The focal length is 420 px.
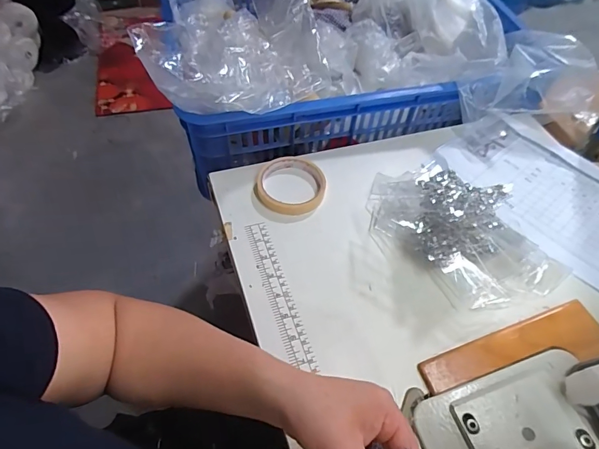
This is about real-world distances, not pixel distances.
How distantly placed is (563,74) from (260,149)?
46.2 centimetres

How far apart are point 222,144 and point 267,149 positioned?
67 millimetres

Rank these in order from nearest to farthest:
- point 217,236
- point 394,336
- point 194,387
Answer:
point 194,387 < point 394,336 < point 217,236

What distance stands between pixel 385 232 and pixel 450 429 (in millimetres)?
225

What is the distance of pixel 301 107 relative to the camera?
1.835 ft

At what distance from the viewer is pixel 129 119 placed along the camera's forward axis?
170.6cm

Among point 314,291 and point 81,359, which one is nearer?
point 81,359

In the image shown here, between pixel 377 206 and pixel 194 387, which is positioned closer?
pixel 194 387

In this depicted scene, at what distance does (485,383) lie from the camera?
0.401 m

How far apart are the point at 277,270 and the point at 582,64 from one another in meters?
0.535

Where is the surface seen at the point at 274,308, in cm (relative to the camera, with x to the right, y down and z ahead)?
(-2.7, 9.1, 44.8)

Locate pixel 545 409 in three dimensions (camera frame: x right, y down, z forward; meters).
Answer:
(0.223, 0.169, 0.377)

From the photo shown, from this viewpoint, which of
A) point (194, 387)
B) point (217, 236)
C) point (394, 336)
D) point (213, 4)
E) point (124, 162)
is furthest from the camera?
point (124, 162)

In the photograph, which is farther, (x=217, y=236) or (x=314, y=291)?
(x=217, y=236)

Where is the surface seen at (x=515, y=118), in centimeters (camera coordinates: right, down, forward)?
(32.3, -15.8, 62.1)

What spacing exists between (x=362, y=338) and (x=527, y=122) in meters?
0.433

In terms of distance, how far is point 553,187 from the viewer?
1.900 ft

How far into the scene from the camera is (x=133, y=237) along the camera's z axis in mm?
1457

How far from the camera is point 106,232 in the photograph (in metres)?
1.447

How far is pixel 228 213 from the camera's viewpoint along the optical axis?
1.695 feet

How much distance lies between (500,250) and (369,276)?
159mm

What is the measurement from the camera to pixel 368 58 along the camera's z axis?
66.6 cm

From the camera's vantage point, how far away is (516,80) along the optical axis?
60.8 cm
